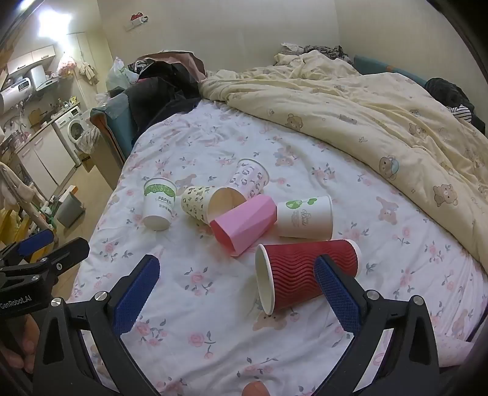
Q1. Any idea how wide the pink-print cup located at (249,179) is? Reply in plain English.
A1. The pink-print cup located at (249,179) is roughly 5.9 centimeters across.

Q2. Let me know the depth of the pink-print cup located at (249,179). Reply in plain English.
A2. The camera is separated from the pink-print cup located at (249,179) by 31.9 centimeters.

